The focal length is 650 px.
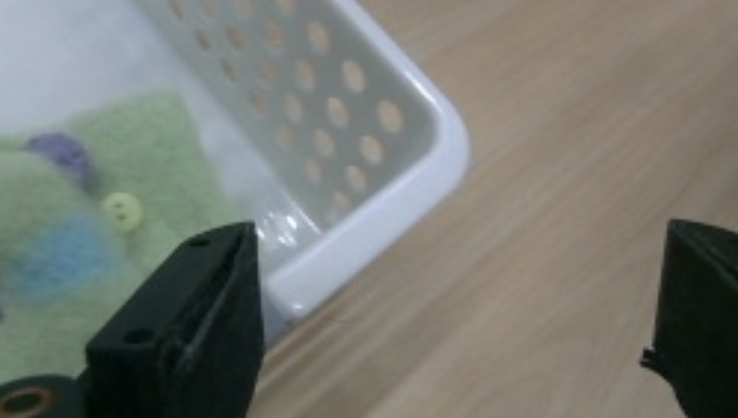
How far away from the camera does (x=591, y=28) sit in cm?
32.1

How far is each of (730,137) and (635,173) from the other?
0.071 metres

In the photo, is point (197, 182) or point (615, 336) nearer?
point (197, 182)

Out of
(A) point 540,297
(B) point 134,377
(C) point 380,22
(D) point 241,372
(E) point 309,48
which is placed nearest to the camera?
(B) point 134,377

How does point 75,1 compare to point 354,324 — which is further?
point 75,1

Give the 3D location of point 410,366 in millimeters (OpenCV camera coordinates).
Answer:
(14, 52, 213)

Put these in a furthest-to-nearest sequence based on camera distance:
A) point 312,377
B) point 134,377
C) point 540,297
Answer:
point 540,297, point 312,377, point 134,377

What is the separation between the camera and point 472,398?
0.213 m

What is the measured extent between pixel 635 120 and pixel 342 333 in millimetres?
182

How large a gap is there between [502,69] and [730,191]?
0.124 metres

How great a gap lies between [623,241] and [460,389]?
102 mm

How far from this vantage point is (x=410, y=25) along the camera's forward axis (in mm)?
288

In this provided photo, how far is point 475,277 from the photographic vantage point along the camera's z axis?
9.28 inches

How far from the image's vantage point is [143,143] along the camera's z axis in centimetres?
18.1

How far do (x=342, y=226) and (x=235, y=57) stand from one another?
0.336 ft

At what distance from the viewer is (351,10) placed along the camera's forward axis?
0.165 meters

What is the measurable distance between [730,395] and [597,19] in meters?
0.293

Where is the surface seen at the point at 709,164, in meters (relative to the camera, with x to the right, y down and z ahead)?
(0.164, -0.021, 0.298)

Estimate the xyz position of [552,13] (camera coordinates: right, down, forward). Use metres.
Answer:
(0.093, -0.098, 0.319)

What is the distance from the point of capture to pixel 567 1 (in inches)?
12.83

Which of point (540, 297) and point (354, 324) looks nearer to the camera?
point (354, 324)

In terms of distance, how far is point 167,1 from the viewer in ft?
0.754

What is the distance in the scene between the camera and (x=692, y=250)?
0.078m
